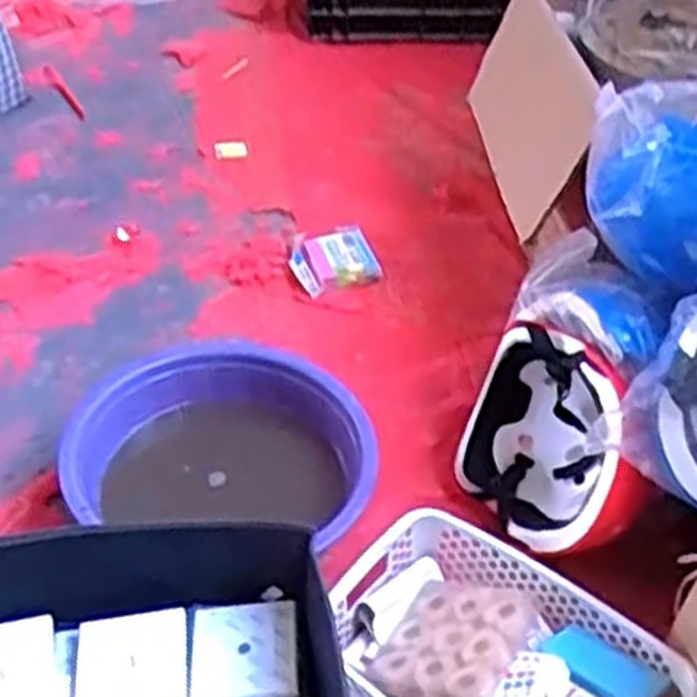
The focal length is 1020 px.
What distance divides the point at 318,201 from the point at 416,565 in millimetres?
651

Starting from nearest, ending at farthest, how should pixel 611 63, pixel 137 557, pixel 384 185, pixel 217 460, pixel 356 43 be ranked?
pixel 137 557
pixel 217 460
pixel 611 63
pixel 384 185
pixel 356 43

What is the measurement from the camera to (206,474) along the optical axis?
3.375 ft

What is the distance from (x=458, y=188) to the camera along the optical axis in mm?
1591

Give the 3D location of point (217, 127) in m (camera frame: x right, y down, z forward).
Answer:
(-0.202, -0.341, 1.601)

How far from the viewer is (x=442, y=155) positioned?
1.589 metres

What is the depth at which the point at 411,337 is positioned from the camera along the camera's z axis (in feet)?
4.158

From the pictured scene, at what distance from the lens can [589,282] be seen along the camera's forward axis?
3.286 feet

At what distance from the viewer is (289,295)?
1314 mm

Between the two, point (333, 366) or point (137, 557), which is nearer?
point (137, 557)

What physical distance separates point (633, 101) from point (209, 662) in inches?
23.14

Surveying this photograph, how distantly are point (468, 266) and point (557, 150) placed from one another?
285 millimetres

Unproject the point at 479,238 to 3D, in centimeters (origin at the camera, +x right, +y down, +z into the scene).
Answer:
(17.6, -14.8, 138.7)

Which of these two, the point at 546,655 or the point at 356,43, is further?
the point at 356,43

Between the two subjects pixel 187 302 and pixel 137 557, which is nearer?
pixel 137 557

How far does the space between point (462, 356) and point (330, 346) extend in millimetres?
163

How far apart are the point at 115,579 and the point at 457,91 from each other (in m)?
1.084

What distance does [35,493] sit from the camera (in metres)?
1.068

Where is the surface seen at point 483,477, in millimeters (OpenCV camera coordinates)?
(139, 133, 1050)

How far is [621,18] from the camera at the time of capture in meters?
1.232

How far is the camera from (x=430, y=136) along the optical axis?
1607 millimetres

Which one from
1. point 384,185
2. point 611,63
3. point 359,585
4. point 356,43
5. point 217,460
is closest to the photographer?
point 359,585

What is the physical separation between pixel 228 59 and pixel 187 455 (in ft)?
2.984
